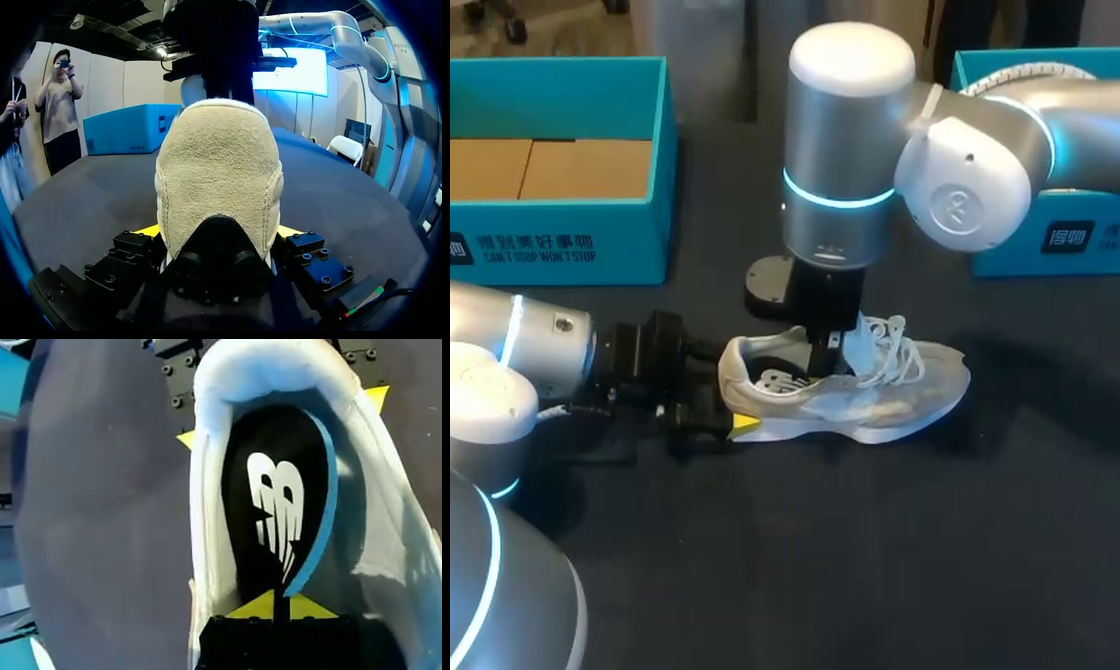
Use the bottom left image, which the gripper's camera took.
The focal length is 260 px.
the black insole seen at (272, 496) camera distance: 10.3 cm
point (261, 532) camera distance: 10.6 cm
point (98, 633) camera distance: 24.3 cm
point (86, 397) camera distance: 24.8 cm
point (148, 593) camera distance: 21.2 cm
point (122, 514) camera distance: 22.0 cm
